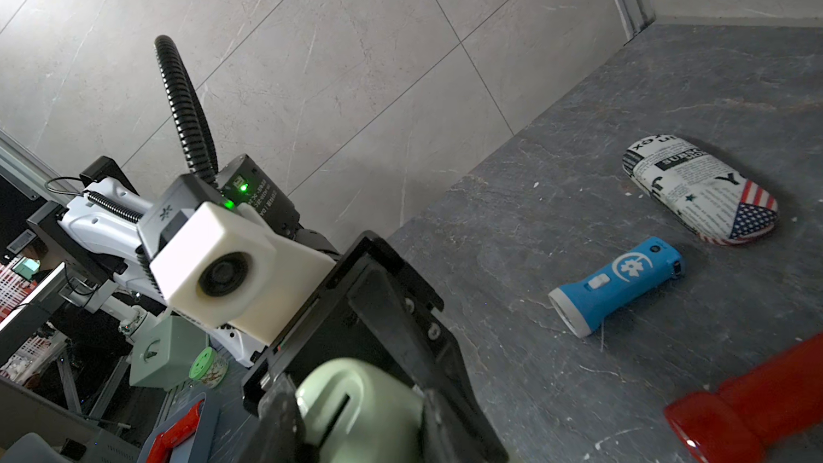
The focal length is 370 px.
Is the red plastic flashlight at <716, 435> less than 10 cm from the gripper's fingertips?
Answer:
No
